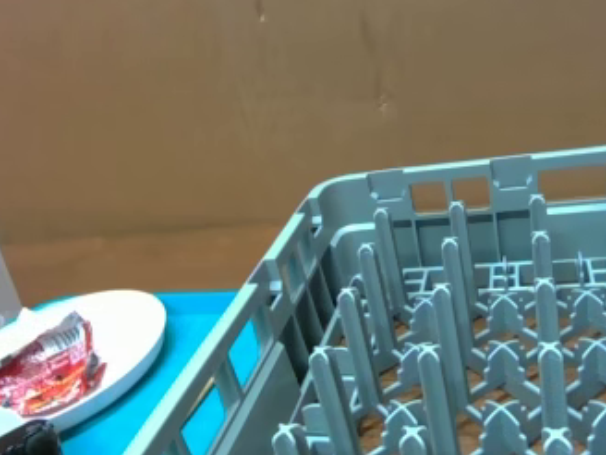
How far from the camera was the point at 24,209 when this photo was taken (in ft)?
2.803

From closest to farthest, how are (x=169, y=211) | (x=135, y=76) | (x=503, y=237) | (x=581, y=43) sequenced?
(x=503, y=237), (x=581, y=43), (x=135, y=76), (x=169, y=211)

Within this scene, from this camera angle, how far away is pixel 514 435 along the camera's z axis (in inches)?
11.80

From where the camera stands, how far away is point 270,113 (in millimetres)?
649

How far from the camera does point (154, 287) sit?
0.623 meters

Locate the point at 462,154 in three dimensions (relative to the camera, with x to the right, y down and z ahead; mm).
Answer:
(163, -74, 599)

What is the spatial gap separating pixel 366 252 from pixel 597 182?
31.8cm

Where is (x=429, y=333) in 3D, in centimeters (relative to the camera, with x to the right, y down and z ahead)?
(8.9, 7.4, 41.2)

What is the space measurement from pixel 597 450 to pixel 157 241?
571 millimetres

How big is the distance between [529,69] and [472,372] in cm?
30.5

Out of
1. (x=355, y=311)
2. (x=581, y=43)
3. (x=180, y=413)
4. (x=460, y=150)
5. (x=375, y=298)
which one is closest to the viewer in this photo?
(x=180, y=413)

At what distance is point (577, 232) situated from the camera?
429mm

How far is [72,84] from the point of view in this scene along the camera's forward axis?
0.723 meters

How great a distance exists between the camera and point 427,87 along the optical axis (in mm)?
581

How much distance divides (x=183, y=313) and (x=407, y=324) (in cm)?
20.9

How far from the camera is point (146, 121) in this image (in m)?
0.709

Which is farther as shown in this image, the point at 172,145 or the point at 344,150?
the point at 172,145

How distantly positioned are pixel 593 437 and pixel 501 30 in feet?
1.249

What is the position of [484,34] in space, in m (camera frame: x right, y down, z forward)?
(0.168, -0.177, 0.540)

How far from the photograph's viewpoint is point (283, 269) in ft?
1.302

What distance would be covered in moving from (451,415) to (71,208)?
669mm

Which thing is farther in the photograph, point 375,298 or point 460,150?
point 460,150

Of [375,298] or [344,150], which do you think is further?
[344,150]
